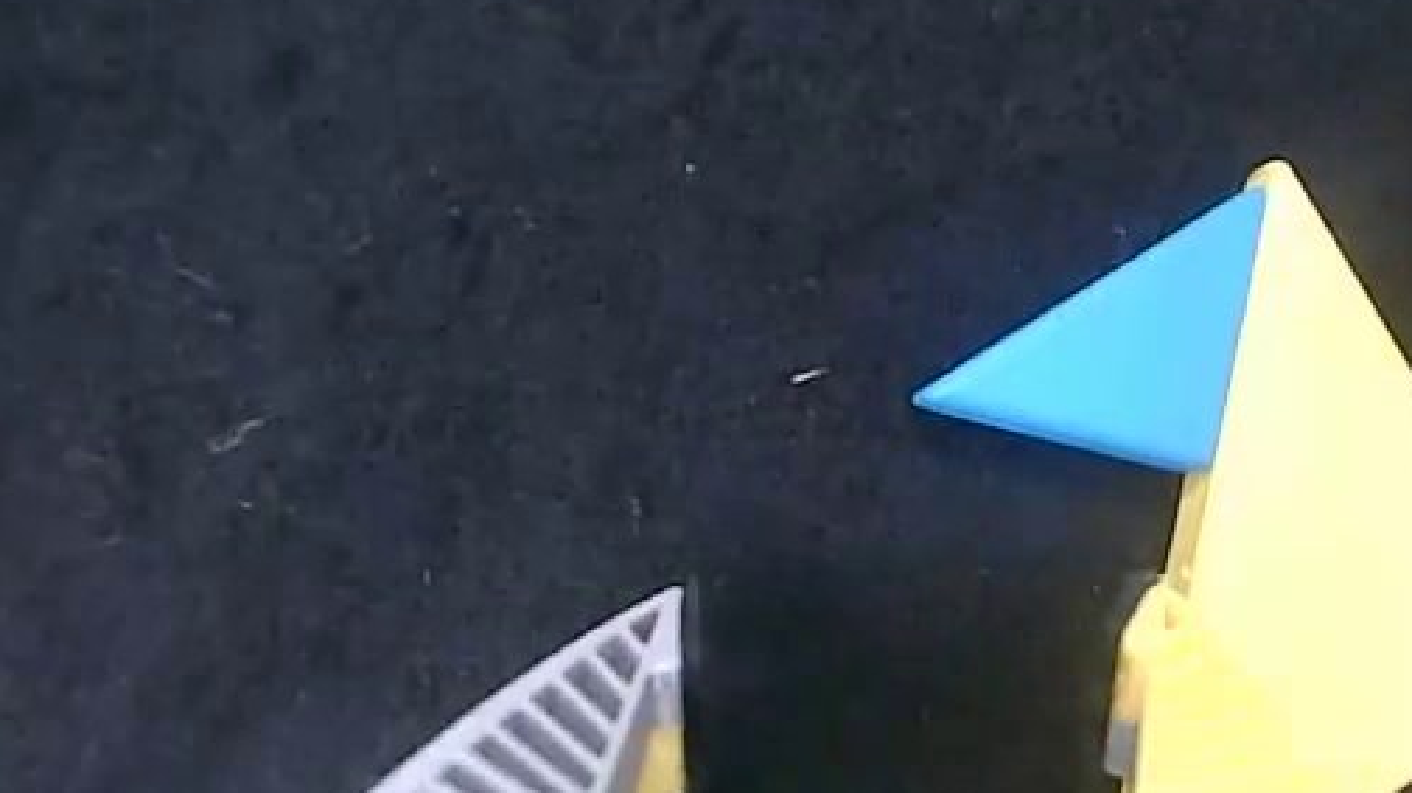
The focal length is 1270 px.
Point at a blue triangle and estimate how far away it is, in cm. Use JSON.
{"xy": [1105, 351], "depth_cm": 14.6}
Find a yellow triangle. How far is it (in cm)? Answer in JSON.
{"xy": [1346, 508], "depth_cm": 15.1}
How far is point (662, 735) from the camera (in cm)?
11.4
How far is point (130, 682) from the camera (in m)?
0.13
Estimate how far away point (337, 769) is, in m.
0.14
